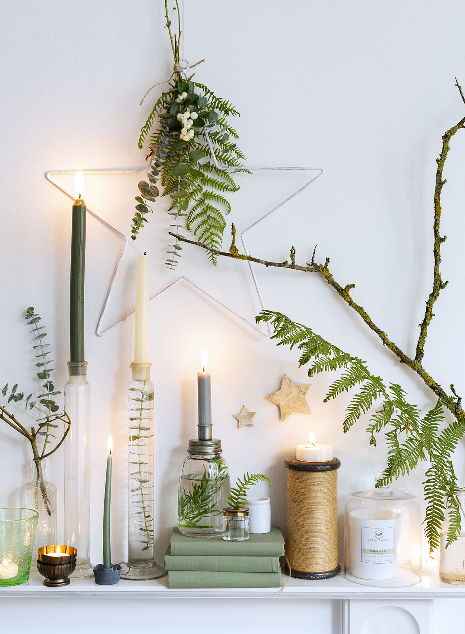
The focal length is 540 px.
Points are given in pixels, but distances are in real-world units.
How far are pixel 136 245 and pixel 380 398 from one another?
0.52 metres

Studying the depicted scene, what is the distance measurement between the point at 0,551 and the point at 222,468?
0.37 meters

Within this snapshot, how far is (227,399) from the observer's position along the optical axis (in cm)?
99

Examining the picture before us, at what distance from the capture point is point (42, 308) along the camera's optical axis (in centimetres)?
99

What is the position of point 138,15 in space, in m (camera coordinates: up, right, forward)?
(0.56, -0.17, 1.00)

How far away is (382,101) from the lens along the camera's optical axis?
3.29 ft

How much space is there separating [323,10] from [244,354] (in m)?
0.65

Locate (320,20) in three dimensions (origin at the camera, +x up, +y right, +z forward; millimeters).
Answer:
(549, 163, 1006)

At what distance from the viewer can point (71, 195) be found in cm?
99

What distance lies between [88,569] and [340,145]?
869mm

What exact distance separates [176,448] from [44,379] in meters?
0.27

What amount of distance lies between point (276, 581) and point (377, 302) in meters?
0.50

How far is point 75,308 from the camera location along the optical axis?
931 mm

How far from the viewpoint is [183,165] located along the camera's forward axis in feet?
3.10

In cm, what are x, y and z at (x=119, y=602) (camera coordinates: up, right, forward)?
(-49, -20, 94)

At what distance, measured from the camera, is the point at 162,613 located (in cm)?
94

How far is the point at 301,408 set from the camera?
0.97 metres

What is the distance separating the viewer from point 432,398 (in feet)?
3.22
